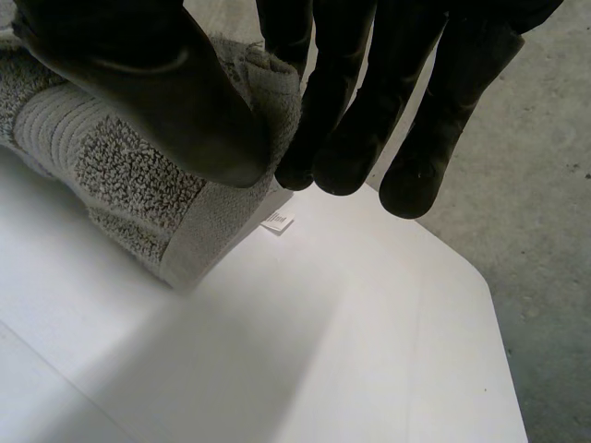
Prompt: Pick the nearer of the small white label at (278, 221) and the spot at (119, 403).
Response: That would be the spot at (119, 403).

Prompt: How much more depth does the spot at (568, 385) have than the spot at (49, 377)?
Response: Roughly 18.7 inches farther from the camera.

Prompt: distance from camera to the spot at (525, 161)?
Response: The camera is 21.8 inches from the spot at (525, 161).

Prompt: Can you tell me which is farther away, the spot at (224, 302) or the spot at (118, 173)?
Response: That would be the spot at (224, 302).

